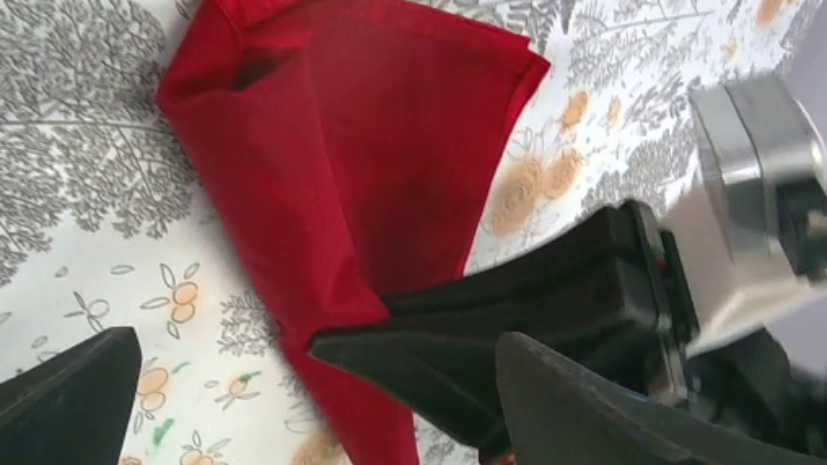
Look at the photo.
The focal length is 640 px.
Input: How far would my fingertips travel in a straight line to get to the red napkin seen at (x=342, y=116) (inches)? Answer in JSON.
Output: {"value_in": 4.3}
